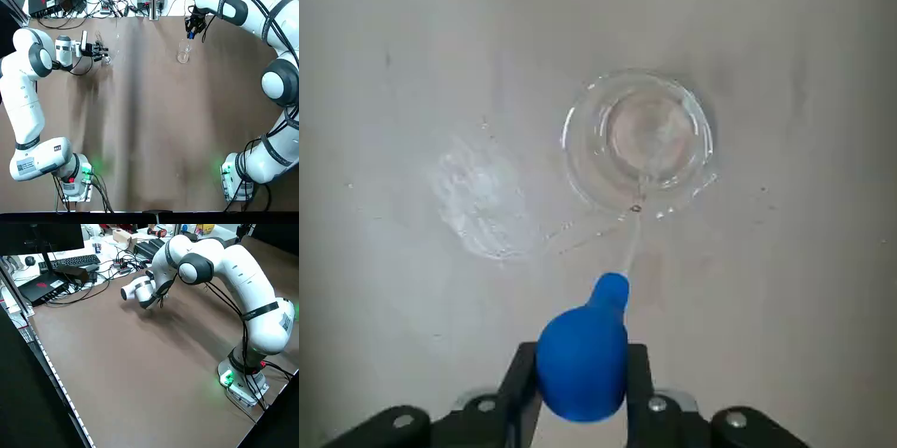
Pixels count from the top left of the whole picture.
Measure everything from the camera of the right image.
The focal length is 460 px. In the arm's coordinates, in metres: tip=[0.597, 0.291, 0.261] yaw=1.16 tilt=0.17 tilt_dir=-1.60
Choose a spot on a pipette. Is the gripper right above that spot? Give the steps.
Pipette: pixel (583, 365)
Going straight down, the gripper lands at: (584, 364)
Offset right in the picture ≈ 0.004 m
Offset up in the picture ≈ 0.011 m
Picture right, in the arm's axes = (cos(yaw), sin(yaw)) = (cos(1.16), sin(1.16)) = (0.399, 0.917)
Picture up, in the arm's axes = (-sin(yaw), cos(yaw)) = (-0.917, 0.399)
Move = offset right × picture right + offset up × picture up = 0.004 × (0.399, 0.917) + 0.011 × (-0.917, 0.399) = (-0.008, 0.008) m
Goal = tip + move = (0.597, 0.291) + (-0.008, 0.008) = (0.589, 0.299) m
Distance to move = √((-0.008)² + 0.008²) = 0.011 m
Lined up (within 0.02 m)? 0.011 < 0.02, so yes
